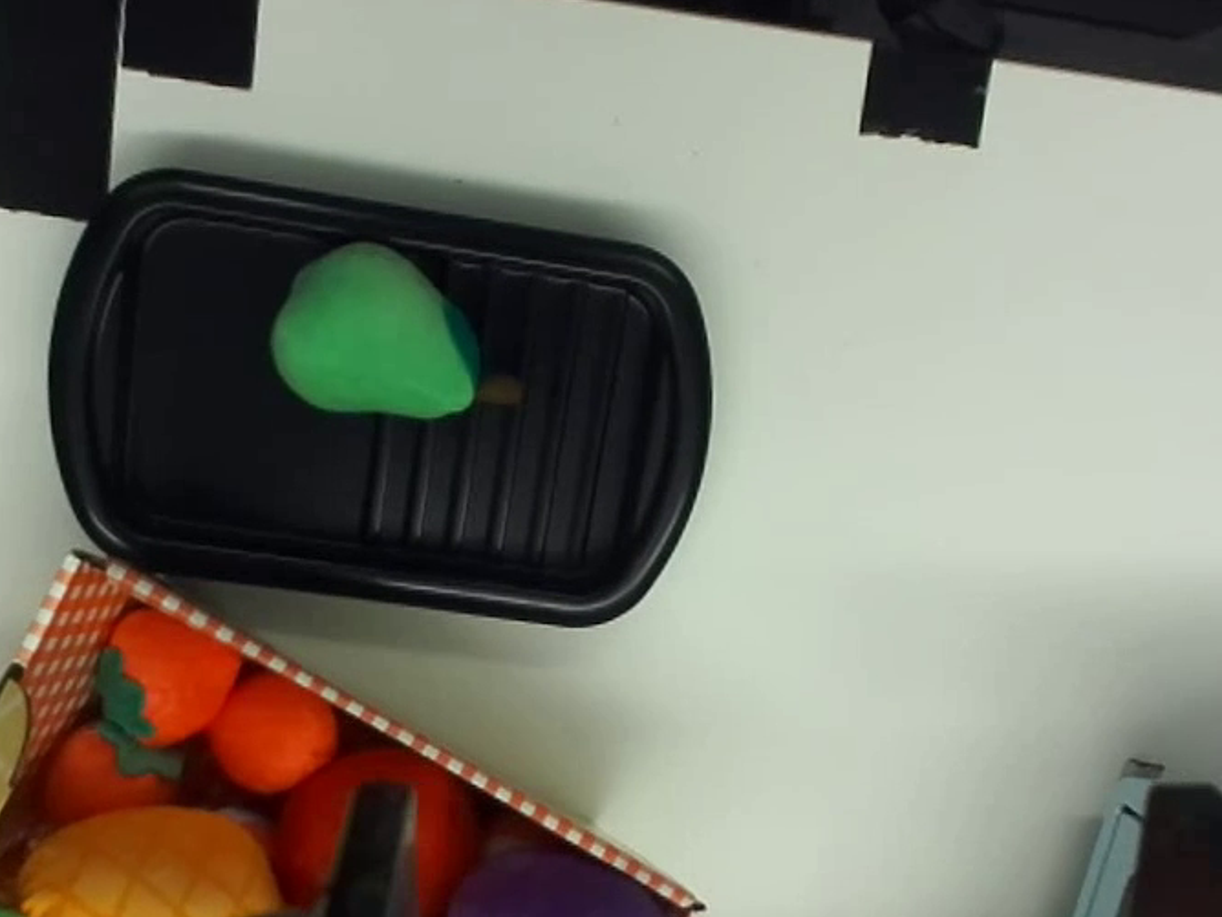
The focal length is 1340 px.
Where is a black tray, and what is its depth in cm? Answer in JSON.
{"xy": [502, 509], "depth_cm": 55.7}
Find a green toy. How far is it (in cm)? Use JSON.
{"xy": [372, 339], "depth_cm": 49.4}
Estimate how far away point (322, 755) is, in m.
0.536
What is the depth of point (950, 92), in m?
0.538
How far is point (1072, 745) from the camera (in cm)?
61.6
